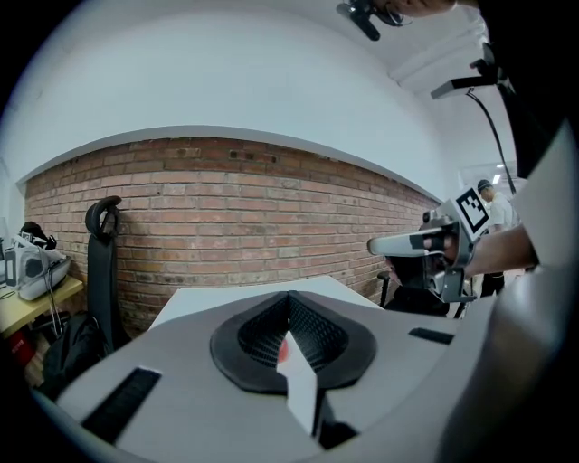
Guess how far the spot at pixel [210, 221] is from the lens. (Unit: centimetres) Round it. 53 cm.
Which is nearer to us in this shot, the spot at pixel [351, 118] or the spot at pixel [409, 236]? The spot at pixel [409, 236].
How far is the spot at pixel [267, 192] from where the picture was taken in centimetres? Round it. 61 cm.
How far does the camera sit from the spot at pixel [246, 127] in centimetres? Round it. 42 cm.
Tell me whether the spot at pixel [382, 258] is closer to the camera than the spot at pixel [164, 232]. No.
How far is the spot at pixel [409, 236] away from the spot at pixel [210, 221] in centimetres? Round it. 62 cm.
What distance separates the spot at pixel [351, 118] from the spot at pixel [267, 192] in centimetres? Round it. 63 cm.
